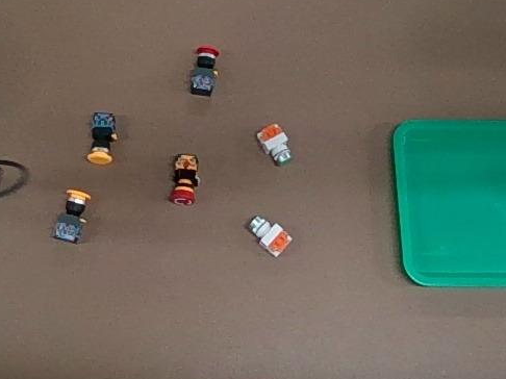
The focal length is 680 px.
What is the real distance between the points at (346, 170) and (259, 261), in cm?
20.7
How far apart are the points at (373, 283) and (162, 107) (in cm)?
43.5
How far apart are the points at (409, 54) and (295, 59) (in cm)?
19.7
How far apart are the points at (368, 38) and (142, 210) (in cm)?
48.8
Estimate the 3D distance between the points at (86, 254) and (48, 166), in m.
0.159
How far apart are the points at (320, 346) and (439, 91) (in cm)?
46.8
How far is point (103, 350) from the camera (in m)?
1.004
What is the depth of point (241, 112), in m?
1.126
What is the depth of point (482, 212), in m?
1.069
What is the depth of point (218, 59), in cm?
114.3
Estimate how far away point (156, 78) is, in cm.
114.7
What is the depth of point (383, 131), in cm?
111.7
